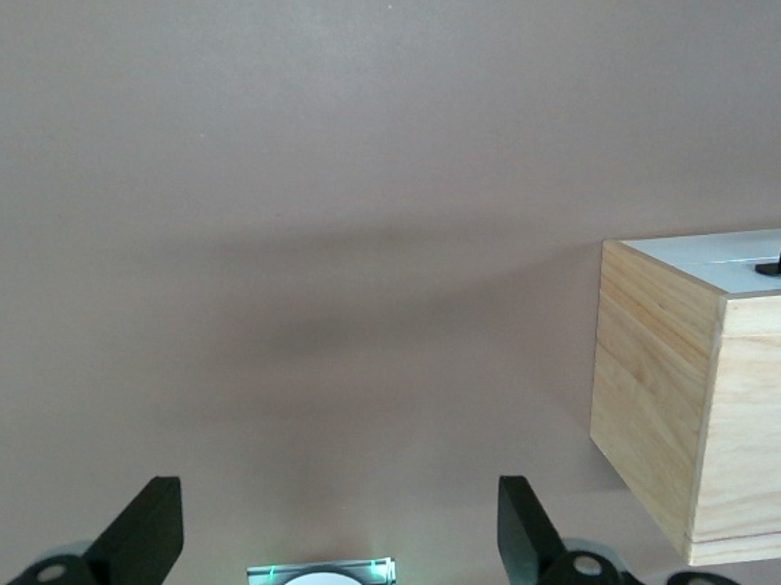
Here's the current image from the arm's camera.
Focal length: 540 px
(1) L/R offset to the box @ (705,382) from the tips (meters)?
Solution: 0.279 metres right
(2) What is the projected distance from the fingertips to the box along the approach direction (meters)?
Solution: 0.269 metres
